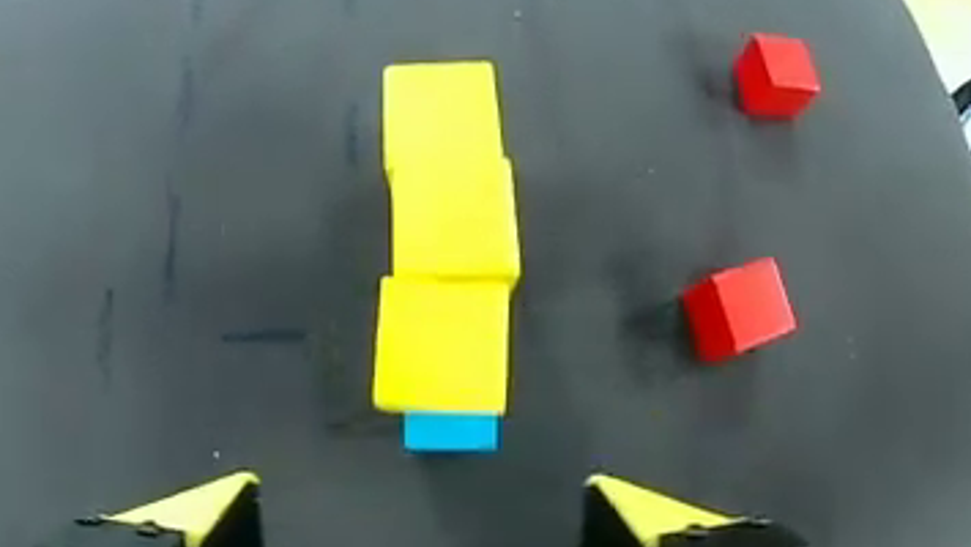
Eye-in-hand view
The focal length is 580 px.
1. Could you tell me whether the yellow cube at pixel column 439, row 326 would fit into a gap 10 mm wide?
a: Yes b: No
b
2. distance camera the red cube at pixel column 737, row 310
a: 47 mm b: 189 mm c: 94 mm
b
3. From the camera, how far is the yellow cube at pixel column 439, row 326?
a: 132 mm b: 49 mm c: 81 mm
a
